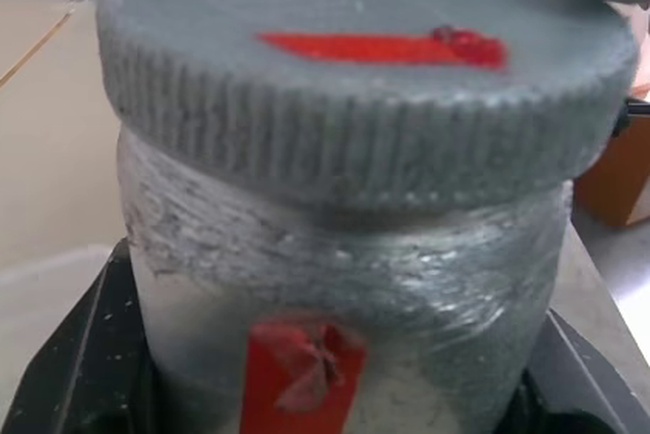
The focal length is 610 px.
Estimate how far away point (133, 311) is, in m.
0.070
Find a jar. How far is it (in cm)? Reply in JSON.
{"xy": [345, 311], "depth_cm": 5.3}
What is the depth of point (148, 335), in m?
0.064
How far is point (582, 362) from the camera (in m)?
0.066
